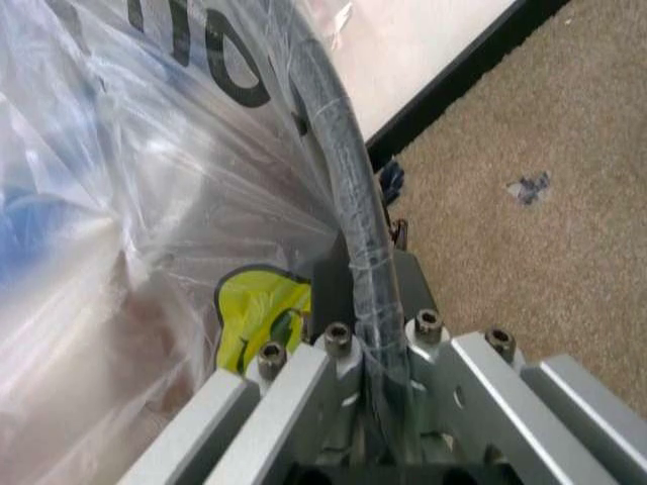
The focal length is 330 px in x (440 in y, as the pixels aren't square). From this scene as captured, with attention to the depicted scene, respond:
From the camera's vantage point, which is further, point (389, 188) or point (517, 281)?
point (389, 188)

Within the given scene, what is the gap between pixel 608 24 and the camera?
389 mm

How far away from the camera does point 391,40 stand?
1.343 feet

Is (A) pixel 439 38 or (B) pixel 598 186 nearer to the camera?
(B) pixel 598 186

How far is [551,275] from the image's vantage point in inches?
13.60

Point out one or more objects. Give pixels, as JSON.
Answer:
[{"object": "yellow smiley", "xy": [253, 313]}]

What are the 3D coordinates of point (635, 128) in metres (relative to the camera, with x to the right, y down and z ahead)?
(0.331, -0.092, 0.341)

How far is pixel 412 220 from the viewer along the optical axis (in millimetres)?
469

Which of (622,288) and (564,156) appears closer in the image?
(622,288)

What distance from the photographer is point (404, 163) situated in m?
0.504

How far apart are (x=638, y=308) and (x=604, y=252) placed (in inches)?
1.89

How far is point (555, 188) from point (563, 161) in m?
0.027

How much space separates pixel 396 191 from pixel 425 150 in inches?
2.42

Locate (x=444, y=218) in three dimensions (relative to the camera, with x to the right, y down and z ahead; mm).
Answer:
(167, -27, 441)

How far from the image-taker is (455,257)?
1.367ft

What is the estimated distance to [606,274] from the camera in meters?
0.318

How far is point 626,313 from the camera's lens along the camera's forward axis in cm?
29.9

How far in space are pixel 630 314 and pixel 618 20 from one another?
10.64 inches
